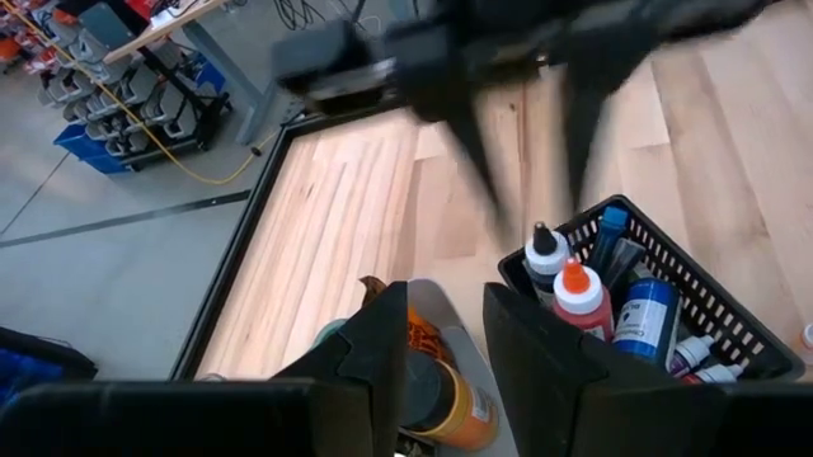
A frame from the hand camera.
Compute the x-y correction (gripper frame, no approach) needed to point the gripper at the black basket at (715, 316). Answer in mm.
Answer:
Right by 189mm; down by 87mm.
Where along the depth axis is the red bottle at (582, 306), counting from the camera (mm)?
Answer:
243mm.
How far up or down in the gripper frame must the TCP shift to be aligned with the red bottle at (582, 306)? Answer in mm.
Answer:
Down by 69mm.
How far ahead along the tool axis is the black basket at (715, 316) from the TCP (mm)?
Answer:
135mm.
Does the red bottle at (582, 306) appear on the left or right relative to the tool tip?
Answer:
Right.
